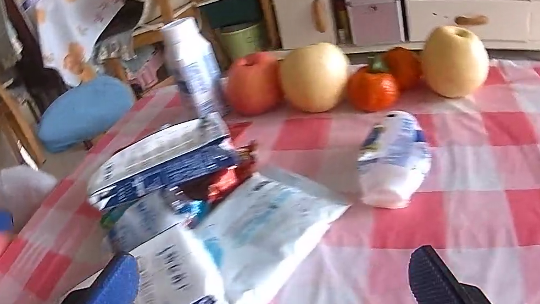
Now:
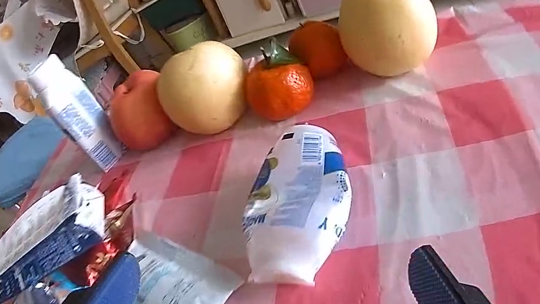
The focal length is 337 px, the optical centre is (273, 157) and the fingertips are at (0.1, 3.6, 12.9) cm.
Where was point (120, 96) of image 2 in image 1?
[240, 67]
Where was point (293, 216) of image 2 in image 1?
[396, 161]
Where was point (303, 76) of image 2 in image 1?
[394, 83]
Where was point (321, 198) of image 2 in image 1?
[413, 154]
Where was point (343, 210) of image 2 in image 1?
[426, 163]
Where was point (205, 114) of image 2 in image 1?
[318, 94]
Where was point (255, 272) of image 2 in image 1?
[366, 195]
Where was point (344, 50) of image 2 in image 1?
[421, 72]
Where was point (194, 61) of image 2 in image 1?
[320, 52]
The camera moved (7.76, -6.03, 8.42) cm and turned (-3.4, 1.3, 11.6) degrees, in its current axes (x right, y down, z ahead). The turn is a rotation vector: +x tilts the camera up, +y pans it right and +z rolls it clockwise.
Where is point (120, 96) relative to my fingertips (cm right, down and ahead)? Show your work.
Same point in image 1: (240, 67)
Lens distortion: too large to triangulate
Estimated depth ~ 29.6 cm
Right of the camera ~ -14.6 cm
Down from the camera ~ -5.9 cm
Offset = (right, down, depth) - fingertips = (-14.6, -5.9, 29.6) - (0.1, 3.6, 12.9) = (-14.7, -9.5, 16.7) cm
Would the fingertips close on that exact spot? no
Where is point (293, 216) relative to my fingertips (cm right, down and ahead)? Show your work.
Same point in image 1: (396, 161)
Lens distortion: small
With the camera's turn undone = (396, 161) rotated by (3.4, -1.3, -11.6) degrees = (384, 117)
Disparity in y = 117 - 216 = -99 px
Pixels from centre = 117 - 157 = -40 px
Depth = (focal length * move down - pixels from centre * move ahead) / disparity = (337 * (-6.03) - (-40) * 8.42) / (-99) = (-2032.11 - (-336.8)) / (-99) = -1695.31 / (-99) = 17.1 cm
Right of the camera = (x - centre x) * depth / focal length = (293 - 273) * 17.1 / 337 = 1.0 cm
Down from the camera = (y - centre y) * depth / focal length = (216 - 157) * 17.1 / 337 = 3.0 cm
Offset = (right, down, depth) - fingertips = (1.0, 3.0, 17.1) - (0.1, 3.6, 12.9) = (0.9, -0.6, 4.2) cm
Would the fingertips close on that exact spot? no
